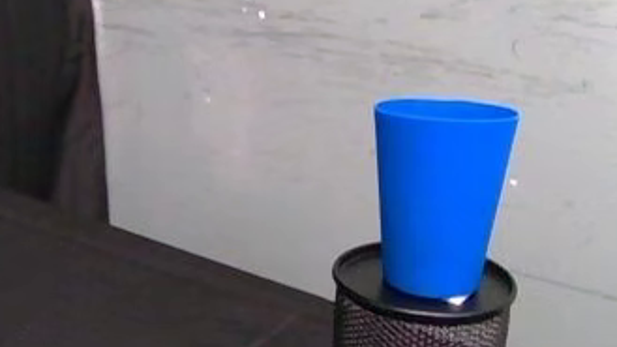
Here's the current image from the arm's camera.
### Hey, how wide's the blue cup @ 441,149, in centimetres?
My estimate is 5.1 cm.

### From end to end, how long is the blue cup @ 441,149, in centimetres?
Best guess, 9.4 cm.

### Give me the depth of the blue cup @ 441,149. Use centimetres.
30.3 cm or so.

